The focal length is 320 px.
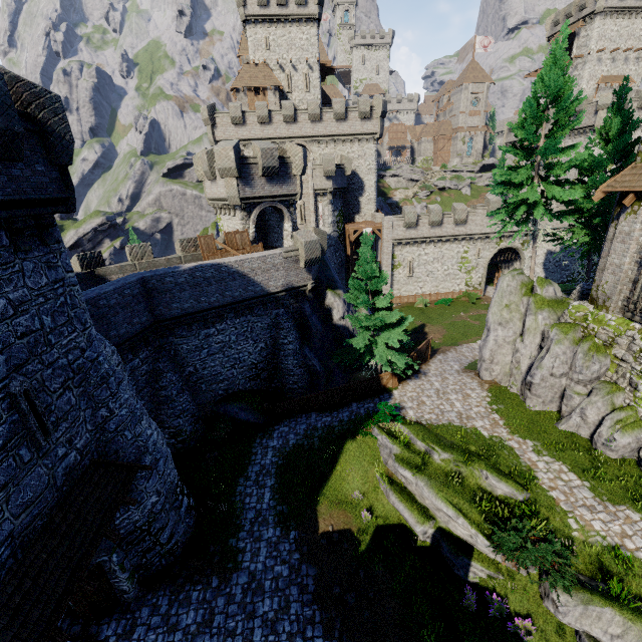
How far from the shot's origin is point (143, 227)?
246 ft

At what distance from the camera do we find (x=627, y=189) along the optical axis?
14.1 meters

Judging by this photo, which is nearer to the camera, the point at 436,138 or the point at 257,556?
the point at 257,556

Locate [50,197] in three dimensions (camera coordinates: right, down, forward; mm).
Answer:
(-7652, -3507, 9086)

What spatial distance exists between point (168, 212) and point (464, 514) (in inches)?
3352

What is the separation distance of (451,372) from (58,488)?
21.9 metres

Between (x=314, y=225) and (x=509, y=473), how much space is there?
32.1m

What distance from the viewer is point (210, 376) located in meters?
21.0

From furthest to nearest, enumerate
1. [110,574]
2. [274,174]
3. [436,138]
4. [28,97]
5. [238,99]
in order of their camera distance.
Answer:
[436,138] > [238,99] > [274,174] > [110,574] > [28,97]

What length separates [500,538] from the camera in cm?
1087

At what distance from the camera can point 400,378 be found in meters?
22.8

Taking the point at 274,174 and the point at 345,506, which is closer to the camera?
the point at 345,506

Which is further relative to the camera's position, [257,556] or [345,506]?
[345,506]

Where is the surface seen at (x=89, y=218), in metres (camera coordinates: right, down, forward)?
(-45.99, -20.45, 63.84)

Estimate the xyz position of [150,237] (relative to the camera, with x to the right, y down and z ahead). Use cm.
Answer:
(-4079, -2009, 7700)

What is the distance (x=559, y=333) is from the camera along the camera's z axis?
55.2ft

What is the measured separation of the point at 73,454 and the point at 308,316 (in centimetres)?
1587

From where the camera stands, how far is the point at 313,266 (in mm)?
23359

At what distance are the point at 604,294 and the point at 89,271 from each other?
27.4 meters

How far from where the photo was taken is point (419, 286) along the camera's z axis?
1633 inches

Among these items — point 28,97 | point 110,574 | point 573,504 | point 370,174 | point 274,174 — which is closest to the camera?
point 28,97

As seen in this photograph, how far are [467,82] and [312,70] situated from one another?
40.8m

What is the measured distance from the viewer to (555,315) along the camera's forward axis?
61.1 feet
